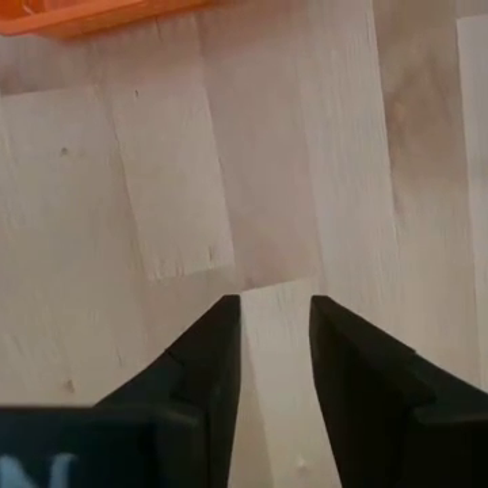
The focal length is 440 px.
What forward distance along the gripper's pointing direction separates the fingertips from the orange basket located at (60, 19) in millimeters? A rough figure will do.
71 mm

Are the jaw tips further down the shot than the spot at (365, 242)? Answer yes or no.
yes

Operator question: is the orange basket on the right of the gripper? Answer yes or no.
no

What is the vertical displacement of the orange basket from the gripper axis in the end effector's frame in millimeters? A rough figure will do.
up: 75 mm

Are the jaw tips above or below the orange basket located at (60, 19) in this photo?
below

